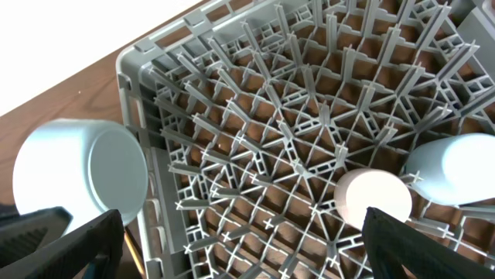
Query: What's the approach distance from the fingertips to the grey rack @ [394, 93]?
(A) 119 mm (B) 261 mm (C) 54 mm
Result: B
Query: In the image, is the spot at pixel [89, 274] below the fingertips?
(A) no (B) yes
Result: B
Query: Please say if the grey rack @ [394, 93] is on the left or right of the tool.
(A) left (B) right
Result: B
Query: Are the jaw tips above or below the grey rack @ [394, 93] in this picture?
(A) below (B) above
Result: A
